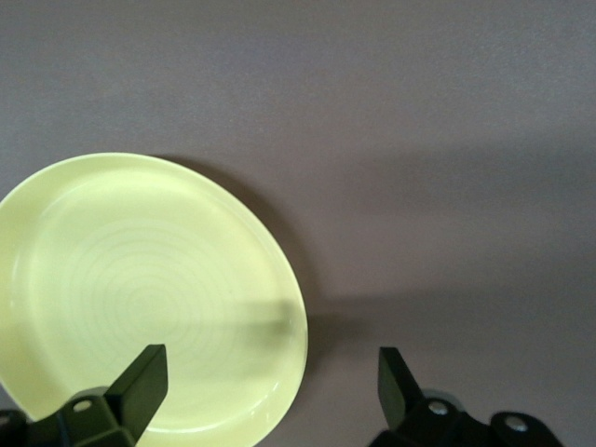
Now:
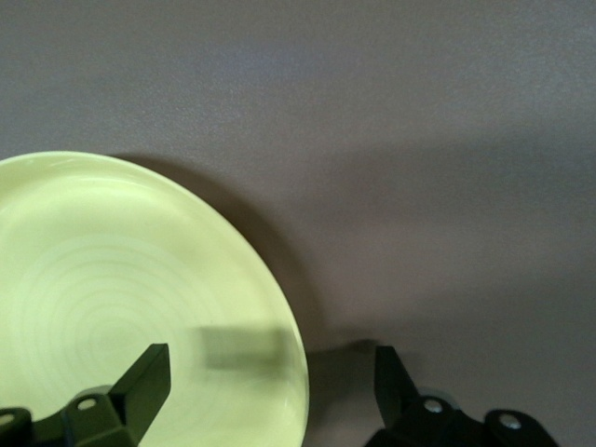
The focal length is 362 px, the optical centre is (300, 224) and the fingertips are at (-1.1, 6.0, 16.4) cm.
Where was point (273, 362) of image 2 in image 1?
[279, 328]
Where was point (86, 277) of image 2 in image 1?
[127, 252]
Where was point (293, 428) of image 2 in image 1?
[292, 381]
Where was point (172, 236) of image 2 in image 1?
[201, 221]
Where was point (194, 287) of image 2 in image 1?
[217, 263]
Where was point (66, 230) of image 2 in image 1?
[112, 214]
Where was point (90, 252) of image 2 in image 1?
[132, 233]
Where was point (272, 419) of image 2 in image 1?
[274, 375]
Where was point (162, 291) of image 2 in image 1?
[191, 267]
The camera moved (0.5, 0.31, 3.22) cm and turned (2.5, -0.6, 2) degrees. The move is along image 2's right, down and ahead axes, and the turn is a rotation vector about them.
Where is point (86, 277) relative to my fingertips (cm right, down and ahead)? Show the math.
Same point in image 1: (127, 252)
Lens distortion: small
Without the rotation = (127, 252) rotated by (-2.5, 0.6, -2) degrees = (132, 274)
Shift in x = 132 − 86 = 46 px
Pixels from centre = 132 − 300 = -168 px
Depth = (focal length × move right − pixels from centre × move ahead) ÷ shift = (362 × 0.5 − (-168) × 3.22) ÷ 46 = (181 − (-540.96)) ÷ 46 = 721.96 ÷ 46 = 15.7 cm
Right of the camera = (x − centre x) × depth ÷ focal length = (86 − 300) × 15.7 ÷ 362 = -9.3 cm
Down from the camera = (y − centre y) × depth ÷ focal length = (277 − 224) × 15.7 ÷ 362 = 2.3 cm
Offset = (right, down, depth) − fingertips = (-9.3, 2.3, 15.7) − (-1.1, 6.0, 16.4) = (-8.2, -3.7, -0.7) cm
Between the fingers? no
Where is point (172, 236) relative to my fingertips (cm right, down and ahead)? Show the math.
Same point in image 1: (201, 221)
Lens distortion: small
Without the rotation = (201, 221) rotated by (-2.5, 0.6, -2) degrees = (205, 240)
Shift in x = 205 − 172 = 33 px
Pixels from centre = 205 − 300 = -95 px
Depth = (focal length × move right − pixels from centre × move ahead) ÷ shift = (362 × 0.5 − (-95) × 3.22) ÷ 33 = (181 − (-305.9)) ÷ 33 = 486.9 ÷ 33 = 14.8 cm
Right of the camera = (x − centre x) × depth ÷ focal length = (172 − 300) × 14.8 ÷ 362 = -5.2 cm
Down from the camera = (y − centre y) × depth ÷ focal length = (236 − 224) × 14.8 ÷ 362 = 0.5 cm
Offset = (right, down, depth) − fingertips = (-5.2, 0.5, 14.8) − (-1.1, 6.0, 16.4) = (-4.1, -5.5, -1.6) cm
Between the fingers? no
